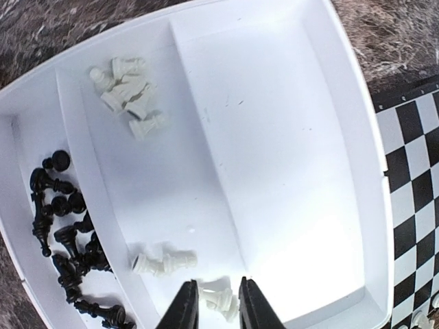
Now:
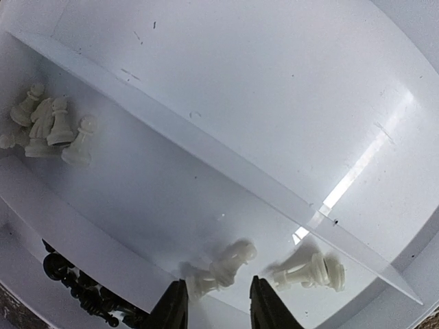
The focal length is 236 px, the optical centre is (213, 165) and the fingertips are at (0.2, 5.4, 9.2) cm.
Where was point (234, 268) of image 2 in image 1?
[177, 266]
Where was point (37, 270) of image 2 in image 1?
[17, 172]
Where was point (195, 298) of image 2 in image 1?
[133, 270]
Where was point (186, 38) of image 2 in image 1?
[250, 125]
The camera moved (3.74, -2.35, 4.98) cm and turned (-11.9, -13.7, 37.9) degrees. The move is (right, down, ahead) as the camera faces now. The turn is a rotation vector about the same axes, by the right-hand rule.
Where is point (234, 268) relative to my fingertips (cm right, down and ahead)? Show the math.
Same point in image 1: (177, 266)
Lens distortion: small
With the camera's turn undone = (177, 266) rotated by (11.9, 13.7, -37.9) degrees = (282, 200)
Shift in y = 200 - 268 = -68 px
Pixels from centre = 200 - 165 = 35 px
Depth = (focal length * move down - pixels from centre * move ahead) / shift = (236 * (-2.35) - 35 * 4.98) / (-68) = (-554.6 - 174.3) / (-68) = -728.9 / (-68) = 10.7 cm
Right of the camera: about 1.0 cm
Down from the camera: about 5.0 cm
From the fingertips = (right, down, depth) - fingertips = (1.0, 5.0, 10.7) - (0.2, 5.4, 9.2) = (0.8, -0.4, 1.5) cm
Would the fingertips close on that exact spot? maybe
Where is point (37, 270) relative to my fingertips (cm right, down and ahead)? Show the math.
Same point in image 1: (17, 172)
Lens distortion: too large to triangulate
Depth: about 13.3 cm
Right of the camera: about -13.5 cm
Down from the camera: about 8.1 cm
From the fingertips = (right, down, depth) - fingertips = (-13.5, 8.1, 13.3) - (0.2, 5.4, 9.2) = (-13.7, 2.7, 4.1) cm
Would the fingertips close on that exact spot? no
